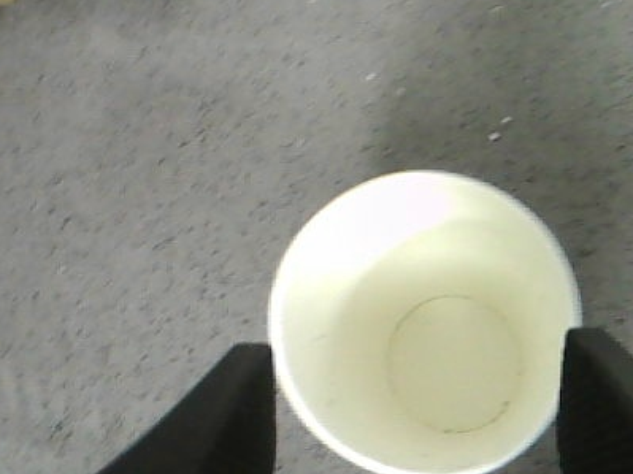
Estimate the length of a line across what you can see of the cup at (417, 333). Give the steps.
Real size ≈ 8.7 cm
Endpoints: (380, 472), (461, 176)
Apparent size = √((461 − 380)² + (472 − 176)²) = 307 px
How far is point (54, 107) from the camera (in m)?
0.412
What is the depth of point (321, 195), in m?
0.376
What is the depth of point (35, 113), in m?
0.412
